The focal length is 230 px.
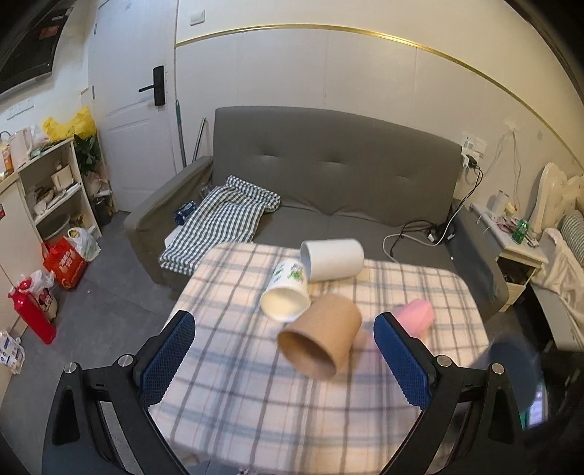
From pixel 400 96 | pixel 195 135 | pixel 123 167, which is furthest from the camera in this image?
pixel 123 167

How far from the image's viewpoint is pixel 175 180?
2.858 ft

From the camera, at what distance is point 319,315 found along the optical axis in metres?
0.253

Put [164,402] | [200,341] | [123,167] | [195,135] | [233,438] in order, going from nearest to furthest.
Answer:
[233,438] → [164,402] → [200,341] → [195,135] → [123,167]

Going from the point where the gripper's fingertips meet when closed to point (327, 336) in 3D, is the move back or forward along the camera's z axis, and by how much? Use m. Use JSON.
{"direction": "forward", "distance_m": 0.095}

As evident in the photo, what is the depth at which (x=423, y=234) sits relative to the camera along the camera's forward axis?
87.4 cm

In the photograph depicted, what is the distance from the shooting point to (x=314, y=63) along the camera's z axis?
709 millimetres

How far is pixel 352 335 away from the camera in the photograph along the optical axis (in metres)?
0.256

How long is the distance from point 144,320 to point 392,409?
100.7cm

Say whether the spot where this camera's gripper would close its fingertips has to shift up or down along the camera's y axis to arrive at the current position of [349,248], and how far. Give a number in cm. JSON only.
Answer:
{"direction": "up", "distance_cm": 3.7}

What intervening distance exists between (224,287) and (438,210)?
95.7 cm

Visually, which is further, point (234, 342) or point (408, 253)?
point (408, 253)

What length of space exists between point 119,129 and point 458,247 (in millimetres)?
2082

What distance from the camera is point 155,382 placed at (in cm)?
6.3

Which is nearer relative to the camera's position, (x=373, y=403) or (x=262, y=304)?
(x=373, y=403)

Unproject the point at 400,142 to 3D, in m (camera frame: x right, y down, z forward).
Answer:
(0.476, -0.439, 0.750)

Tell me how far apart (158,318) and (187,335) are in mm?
959

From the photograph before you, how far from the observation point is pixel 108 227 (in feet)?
4.604

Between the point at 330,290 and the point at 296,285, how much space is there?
0.340 ft

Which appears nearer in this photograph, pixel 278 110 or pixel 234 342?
pixel 234 342

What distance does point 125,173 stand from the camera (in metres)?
1.308

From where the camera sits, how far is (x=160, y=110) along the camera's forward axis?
96.7cm

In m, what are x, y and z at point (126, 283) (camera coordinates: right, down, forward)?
(-0.856, 0.183, 1.001)

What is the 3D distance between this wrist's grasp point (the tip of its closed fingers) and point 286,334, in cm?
15.3

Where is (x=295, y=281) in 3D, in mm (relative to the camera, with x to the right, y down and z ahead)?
(17, 43, 311)

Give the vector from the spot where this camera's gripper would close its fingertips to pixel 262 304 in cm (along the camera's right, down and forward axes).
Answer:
(-3.0, 4.4, 18.8)

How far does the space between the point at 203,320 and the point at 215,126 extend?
914mm
